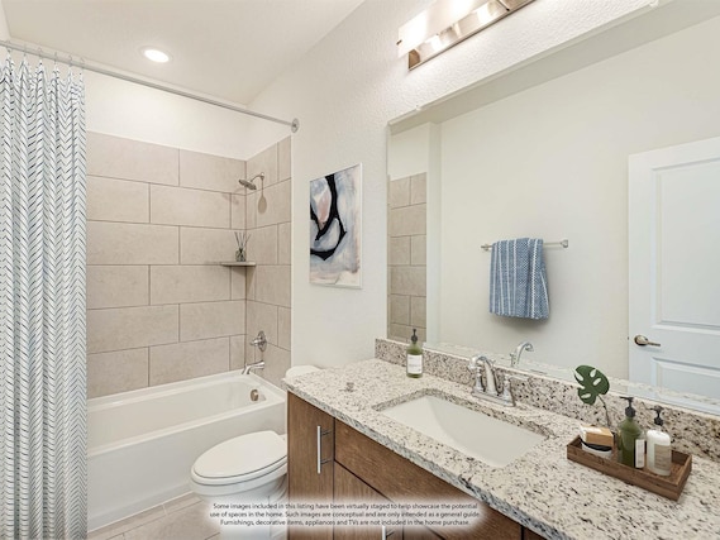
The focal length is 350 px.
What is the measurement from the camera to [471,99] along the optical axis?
4.37 ft

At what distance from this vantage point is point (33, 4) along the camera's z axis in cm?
170

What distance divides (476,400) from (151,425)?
2302 mm

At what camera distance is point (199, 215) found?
8.64 feet

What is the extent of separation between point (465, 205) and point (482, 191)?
0.08m

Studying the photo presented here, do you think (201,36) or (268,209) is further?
(268,209)

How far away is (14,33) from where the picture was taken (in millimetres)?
1910

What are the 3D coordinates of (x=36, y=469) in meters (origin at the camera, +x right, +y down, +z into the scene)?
(-1.41, 0.87, 1.45)

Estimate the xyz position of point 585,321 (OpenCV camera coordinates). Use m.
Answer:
(0.67, 0.16, 1.07)

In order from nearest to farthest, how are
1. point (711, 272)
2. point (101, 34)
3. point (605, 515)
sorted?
1. point (605, 515)
2. point (711, 272)
3. point (101, 34)

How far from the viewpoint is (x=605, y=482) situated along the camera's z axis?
29.4 inches

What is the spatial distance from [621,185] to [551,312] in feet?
1.37

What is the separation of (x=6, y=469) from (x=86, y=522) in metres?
0.52

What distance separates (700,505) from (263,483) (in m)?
1.44

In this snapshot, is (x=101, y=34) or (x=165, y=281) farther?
(x=165, y=281)

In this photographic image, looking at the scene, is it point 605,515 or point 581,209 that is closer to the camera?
point 605,515

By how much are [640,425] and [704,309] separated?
12.8 inches

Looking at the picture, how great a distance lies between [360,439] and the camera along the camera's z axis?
1032 mm

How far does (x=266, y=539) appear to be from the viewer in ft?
5.13

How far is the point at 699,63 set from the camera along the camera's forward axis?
875 mm

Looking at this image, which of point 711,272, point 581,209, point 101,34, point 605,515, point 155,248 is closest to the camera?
point 605,515

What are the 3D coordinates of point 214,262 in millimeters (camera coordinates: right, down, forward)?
(-1144, -60, 2667)

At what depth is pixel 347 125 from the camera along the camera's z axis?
185cm
